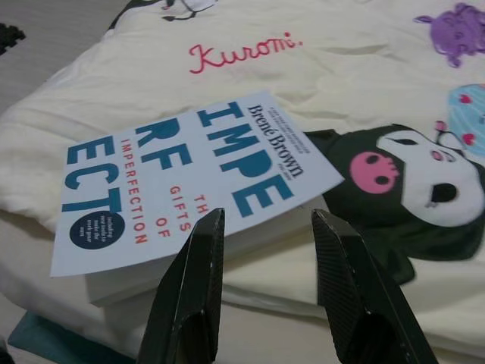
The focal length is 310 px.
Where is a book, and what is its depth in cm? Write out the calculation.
Position in the image: (182, 174)
Opposite edges: (59, 219), (312, 143)
Size in the image = √((312 - 59)² + (219 - 143)²) = 264 px
Actual size ≈ 19.1 cm
Distance from the camera = focal length × actual size / size in the image = 310 × 19.1 / 264 = 22.4 cm
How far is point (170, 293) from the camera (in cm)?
7.1
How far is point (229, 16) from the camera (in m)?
0.39
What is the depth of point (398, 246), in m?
0.23
